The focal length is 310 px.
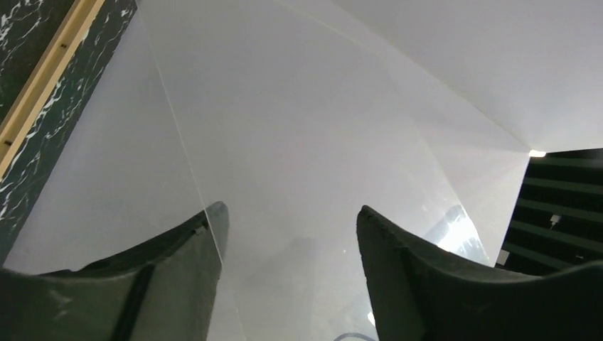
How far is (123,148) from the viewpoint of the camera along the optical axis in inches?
22.11

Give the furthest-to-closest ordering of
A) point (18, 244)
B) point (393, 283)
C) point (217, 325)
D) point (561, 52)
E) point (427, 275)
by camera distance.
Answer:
1. point (217, 325)
2. point (561, 52)
3. point (18, 244)
4. point (393, 283)
5. point (427, 275)

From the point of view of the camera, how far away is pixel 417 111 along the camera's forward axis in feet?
2.270

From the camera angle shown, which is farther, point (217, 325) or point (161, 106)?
point (217, 325)

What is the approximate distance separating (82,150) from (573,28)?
32.72 inches

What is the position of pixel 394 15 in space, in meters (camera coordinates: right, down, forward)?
(0.192, -0.307, 0.595)

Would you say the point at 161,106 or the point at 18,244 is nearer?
the point at 18,244

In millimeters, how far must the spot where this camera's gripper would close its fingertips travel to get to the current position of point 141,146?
513

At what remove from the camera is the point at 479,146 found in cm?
73.7

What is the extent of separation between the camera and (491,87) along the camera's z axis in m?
0.657

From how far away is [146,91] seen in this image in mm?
565

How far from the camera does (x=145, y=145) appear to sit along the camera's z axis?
572 mm

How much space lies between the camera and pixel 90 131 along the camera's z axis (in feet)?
1.732

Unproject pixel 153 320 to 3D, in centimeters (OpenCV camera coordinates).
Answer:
(-3.4, 3.5, 7.3)

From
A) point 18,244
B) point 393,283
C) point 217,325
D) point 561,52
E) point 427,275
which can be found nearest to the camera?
point 427,275

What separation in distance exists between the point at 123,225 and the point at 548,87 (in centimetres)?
86.4

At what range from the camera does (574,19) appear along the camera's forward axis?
466 millimetres

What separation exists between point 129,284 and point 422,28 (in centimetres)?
67.5

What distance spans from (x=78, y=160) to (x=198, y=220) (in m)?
0.536

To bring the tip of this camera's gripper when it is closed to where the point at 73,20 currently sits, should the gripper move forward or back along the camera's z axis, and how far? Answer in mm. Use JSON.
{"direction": "forward", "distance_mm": 184}

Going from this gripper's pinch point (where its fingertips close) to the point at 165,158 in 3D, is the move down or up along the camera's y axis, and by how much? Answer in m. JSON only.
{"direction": "up", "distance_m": 0.047}

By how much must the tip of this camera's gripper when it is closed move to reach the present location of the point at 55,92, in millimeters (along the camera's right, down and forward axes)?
(-287, -115, 215)

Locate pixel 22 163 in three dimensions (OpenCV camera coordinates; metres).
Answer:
(-0.333, -0.012, 0.370)

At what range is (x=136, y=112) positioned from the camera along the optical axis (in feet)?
1.846

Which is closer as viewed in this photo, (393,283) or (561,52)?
(393,283)

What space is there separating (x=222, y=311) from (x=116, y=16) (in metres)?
0.560

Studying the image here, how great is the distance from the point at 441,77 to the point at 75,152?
0.751 meters
